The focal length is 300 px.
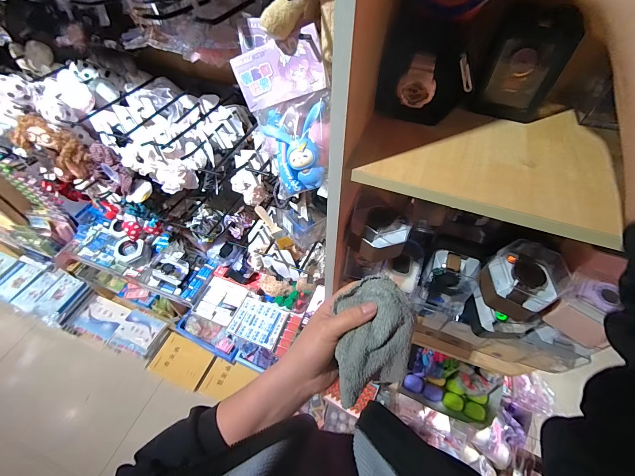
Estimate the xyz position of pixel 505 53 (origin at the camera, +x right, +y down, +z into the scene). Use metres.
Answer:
(0.215, -0.211, 0.346)

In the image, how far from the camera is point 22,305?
5.063 feet

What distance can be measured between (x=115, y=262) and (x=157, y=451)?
899mm

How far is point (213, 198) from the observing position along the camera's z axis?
789 millimetres

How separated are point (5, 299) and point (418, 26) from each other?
2.179m

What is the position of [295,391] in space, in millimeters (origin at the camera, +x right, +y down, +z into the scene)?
(-23, 158, 312)

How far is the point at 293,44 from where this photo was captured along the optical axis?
324 mm

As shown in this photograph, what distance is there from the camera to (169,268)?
975 millimetres

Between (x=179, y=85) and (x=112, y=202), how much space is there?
0.367 m

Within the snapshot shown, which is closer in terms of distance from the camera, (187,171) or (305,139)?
(305,139)

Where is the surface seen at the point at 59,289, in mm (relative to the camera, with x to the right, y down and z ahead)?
(-1287, 260, 1511)

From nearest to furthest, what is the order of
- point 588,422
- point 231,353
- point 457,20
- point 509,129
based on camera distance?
point 588,422 → point 457,20 → point 509,129 → point 231,353

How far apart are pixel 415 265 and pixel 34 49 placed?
3.234 feet

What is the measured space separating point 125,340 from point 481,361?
1.514 metres

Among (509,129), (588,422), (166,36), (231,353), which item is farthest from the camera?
(231,353)

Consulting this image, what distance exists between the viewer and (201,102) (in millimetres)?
649

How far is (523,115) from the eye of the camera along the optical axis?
14.65 inches

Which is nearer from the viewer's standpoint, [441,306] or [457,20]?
[457,20]

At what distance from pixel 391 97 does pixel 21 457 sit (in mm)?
2382

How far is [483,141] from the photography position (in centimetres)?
35.5

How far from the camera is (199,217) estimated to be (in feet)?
2.391

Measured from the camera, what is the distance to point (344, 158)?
1.035 ft

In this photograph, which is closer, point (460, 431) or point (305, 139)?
point (305, 139)
